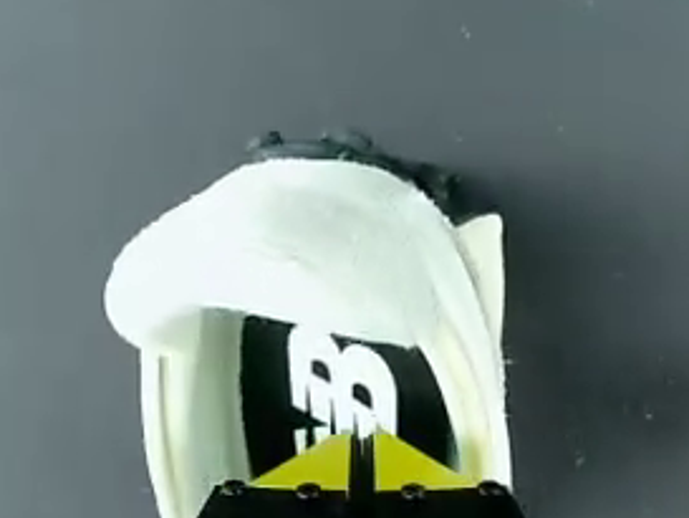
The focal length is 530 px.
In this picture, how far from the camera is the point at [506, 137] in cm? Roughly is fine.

Around 17 centimeters.

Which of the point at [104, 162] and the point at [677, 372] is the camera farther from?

The point at [104, 162].

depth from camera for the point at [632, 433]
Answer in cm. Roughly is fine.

Around 17 centimeters.

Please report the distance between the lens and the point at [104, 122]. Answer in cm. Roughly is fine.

Around 19 centimeters.

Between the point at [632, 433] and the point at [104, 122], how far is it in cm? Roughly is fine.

Around 23 centimeters.

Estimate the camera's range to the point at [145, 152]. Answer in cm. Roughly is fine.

Around 19 centimeters.

